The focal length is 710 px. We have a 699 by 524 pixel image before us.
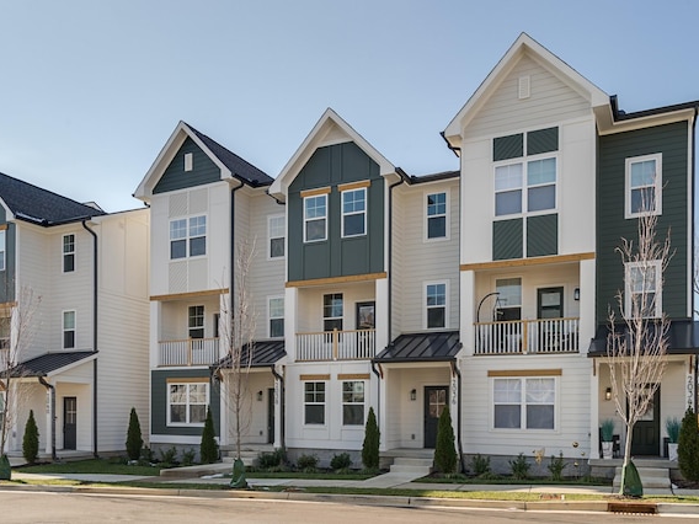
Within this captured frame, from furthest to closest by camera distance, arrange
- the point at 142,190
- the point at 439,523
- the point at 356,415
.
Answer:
1. the point at 142,190
2. the point at 356,415
3. the point at 439,523

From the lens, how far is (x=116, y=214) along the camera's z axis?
29.1 metres

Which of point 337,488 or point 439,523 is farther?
point 337,488

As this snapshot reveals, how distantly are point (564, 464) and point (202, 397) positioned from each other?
42.1 feet

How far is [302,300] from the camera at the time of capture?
24.5 metres

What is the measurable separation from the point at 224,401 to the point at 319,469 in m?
4.45

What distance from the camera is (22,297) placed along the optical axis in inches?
1099

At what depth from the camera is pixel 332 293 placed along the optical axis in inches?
982

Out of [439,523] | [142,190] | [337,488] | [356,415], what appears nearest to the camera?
[439,523]

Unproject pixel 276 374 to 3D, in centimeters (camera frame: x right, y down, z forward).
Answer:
(-240, 369, 2335)

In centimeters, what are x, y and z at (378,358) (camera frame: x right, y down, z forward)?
(86, 289, 2132)

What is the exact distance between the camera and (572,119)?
19959 millimetres

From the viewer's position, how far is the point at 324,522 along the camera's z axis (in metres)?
12.9

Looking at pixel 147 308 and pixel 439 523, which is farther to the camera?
pixel 147 308

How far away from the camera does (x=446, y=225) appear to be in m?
23.2

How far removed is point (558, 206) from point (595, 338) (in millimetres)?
3786

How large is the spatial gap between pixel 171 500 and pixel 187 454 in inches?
292

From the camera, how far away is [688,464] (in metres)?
16.6

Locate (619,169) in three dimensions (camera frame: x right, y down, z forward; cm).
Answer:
(768, -264, 2029)

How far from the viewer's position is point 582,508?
46.9ft

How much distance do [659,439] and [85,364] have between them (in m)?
20.3

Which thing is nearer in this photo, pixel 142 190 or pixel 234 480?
pixel 234 480

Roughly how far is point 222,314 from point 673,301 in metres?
14.6
